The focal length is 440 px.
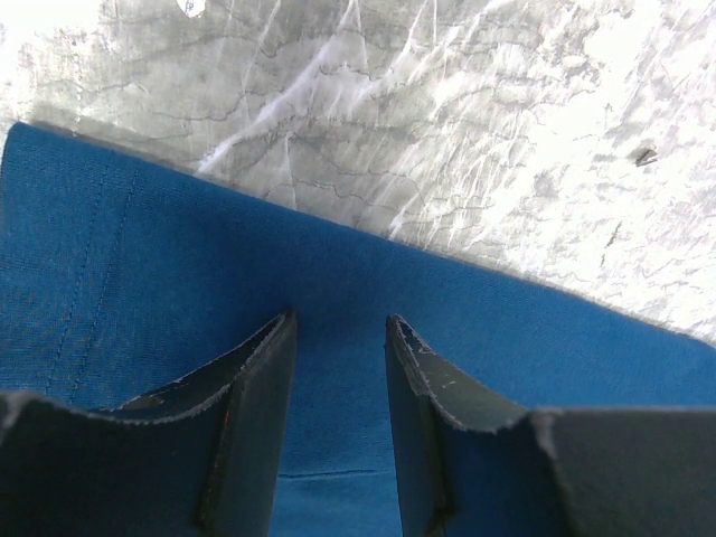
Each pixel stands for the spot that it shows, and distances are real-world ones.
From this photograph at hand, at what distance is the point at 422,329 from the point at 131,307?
4.14 inches

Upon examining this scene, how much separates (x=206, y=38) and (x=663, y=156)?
0.18 metres

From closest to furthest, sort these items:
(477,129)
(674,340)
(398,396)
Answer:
1. (398,396)
2. (477,129)
3. (674,340)

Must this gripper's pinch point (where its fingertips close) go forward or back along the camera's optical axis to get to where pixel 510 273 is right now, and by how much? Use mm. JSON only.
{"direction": "forward", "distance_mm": 33}

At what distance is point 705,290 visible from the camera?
24.0 centimetres

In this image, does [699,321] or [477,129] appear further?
[699,321]

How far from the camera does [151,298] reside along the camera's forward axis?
132mm

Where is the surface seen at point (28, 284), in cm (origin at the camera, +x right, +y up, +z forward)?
(-9.0, -0.4, 11.8)

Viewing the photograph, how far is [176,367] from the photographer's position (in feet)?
0.47

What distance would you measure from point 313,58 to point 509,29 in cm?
6.4

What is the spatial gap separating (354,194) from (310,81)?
0.120 feet

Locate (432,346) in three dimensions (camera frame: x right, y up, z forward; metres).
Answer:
(0.031, -0.031, 0.181)

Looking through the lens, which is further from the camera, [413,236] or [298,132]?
[413,236]

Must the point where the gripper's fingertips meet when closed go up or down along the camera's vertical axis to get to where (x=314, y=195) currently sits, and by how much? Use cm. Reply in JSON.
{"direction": "up", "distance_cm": 4.2}

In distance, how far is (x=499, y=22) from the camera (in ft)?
0.44

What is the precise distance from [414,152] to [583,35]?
0.07m

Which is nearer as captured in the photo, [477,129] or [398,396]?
[398,396]

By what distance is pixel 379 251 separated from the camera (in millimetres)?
154

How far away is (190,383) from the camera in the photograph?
86mm

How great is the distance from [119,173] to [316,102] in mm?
57

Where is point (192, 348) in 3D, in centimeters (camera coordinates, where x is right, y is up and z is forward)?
(-5.4, -2.5, 14.4)

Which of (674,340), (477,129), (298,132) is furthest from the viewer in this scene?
(674,340)

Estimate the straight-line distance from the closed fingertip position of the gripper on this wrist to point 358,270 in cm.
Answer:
2.0

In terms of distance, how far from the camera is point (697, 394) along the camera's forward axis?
0.28 m

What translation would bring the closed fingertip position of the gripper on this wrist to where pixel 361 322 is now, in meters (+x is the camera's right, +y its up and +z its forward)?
(0.008, -0.002, 0.015)

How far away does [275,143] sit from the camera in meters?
0.13

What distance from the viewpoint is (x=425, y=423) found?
0.206 feet
